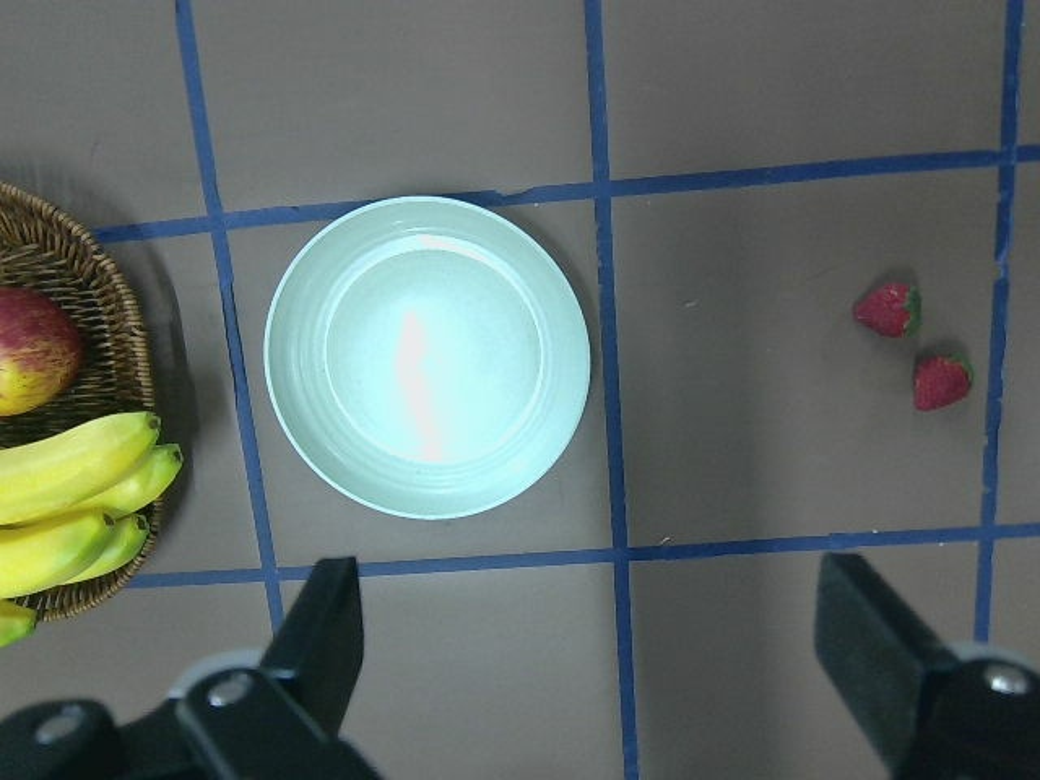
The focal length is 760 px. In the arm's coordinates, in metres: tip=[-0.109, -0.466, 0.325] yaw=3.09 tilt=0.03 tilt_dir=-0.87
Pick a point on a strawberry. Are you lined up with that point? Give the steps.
Strawberry: pixel (889, 309)
Spot straight below the gripper: (572, 356)
Offset right in the picture ~ 0.185 m
Offset up in the picture ~ 0.028 m
Picture right, in the arm's axes = (cos(yaw), sin(yaw)) = (cos(3.09), sin(3.09)) = (-0.999, 0.052)
Picture up, in the arm's axes = (-sin(yaw), cos(yaw)) = (-0.052, -0.999)
Move = offset right * picture right + offset up * picture up = 0.185 * (-0.999, 0.052) + 0.028 * (-0.052, -0.999) = (-0.186, -0.018) m
New position = tip + move = (-0.109, -0.466) + (-0.186, -0.018) = (-0.295, -0.484) m
Distance to move = sqrt((-0.186)**2 + (-0.018)**2) = 0.187 m
Lined up (within 0.02 m)? 0.187 >= 0.02, so no
